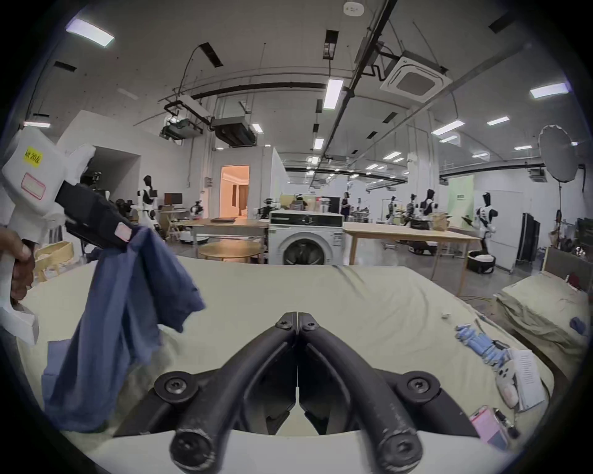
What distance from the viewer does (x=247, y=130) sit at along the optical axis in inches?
196.34

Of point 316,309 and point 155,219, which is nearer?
point 316,309

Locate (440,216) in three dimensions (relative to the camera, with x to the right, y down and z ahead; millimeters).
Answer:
(1930, -280, 1827)

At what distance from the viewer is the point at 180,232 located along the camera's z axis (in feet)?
11.909

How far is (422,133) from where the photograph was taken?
186.50 inches

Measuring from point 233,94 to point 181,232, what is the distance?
17.571 ft

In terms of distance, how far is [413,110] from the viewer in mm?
4569

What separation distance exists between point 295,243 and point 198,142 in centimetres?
615.4

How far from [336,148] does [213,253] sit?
8.664 metres

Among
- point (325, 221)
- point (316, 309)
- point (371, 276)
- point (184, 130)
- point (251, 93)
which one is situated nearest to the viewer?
point (316, 309)

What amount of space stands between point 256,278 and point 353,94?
4.425 metres

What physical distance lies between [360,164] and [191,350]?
30.204 feet

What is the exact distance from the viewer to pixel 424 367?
0.256 meters

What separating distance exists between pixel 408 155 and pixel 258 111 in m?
6.525

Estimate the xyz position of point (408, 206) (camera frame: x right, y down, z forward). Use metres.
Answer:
(3.483, -0.938, 4.706)

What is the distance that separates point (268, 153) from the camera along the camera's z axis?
596.1 centimetres

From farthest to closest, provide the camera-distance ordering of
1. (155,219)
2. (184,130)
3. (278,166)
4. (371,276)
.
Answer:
(278,166), (184,130), (155,219), (371,276)

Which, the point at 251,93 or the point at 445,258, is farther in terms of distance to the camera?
the point at 251,93

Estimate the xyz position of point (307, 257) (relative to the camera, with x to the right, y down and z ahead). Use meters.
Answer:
(0.092, 0.170, 1.466)

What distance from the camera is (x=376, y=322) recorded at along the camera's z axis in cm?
45.7

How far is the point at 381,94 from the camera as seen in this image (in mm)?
4418

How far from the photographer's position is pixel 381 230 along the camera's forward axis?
1479 millimetres

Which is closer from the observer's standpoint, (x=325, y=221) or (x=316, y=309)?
(x=316, y=309)
